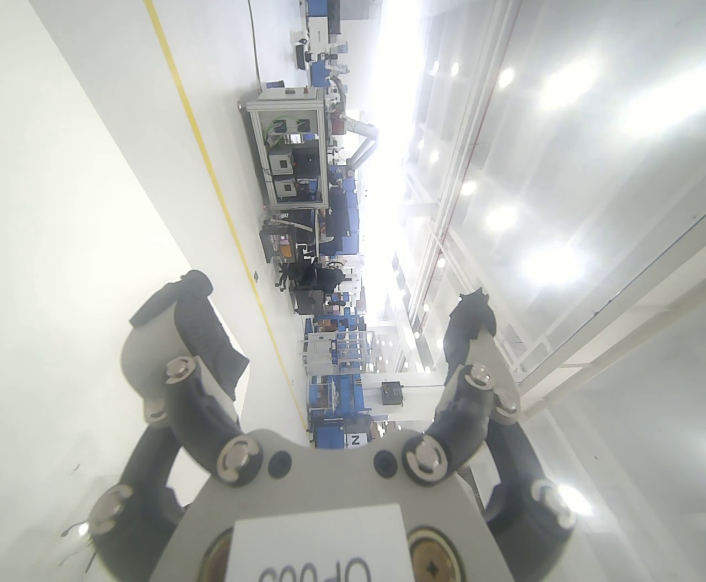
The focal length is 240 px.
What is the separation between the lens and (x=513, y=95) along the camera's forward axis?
4012 millimetres

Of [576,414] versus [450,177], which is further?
[450,177]

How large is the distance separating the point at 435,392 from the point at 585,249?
4.581 metres

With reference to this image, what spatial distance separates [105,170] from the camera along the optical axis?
1.185ft

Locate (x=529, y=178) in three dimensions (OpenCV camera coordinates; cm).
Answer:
(302.3, -175.8, 392.5)

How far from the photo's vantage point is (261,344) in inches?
121.28

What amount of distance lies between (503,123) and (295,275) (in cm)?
445.2

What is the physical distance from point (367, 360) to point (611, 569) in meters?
4.820

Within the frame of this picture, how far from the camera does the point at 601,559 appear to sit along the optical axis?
3.466 meters

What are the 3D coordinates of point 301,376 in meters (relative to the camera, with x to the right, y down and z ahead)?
(-0.867, 2.008, 5.668)

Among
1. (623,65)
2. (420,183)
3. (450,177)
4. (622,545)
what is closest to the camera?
(623,65)

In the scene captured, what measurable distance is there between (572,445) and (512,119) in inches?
214.07

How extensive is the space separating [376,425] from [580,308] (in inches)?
202.14

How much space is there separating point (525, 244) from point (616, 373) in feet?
7.189

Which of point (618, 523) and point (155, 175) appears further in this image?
point (618, 523)

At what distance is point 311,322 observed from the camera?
6.591 meters

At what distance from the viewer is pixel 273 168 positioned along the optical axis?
3.045m

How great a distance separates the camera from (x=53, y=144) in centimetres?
29.5

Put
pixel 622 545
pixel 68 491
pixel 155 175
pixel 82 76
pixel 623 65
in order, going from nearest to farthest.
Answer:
pixel 68 491, pixel 82 76, pixel 155 175, pixel 623 65, pixel 622 545

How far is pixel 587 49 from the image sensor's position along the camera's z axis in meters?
2.962

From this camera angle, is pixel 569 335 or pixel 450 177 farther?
pixel 450 177

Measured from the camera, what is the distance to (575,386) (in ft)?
12.972

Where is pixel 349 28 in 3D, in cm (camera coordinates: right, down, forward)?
(19.8, -524.2, 494.7)
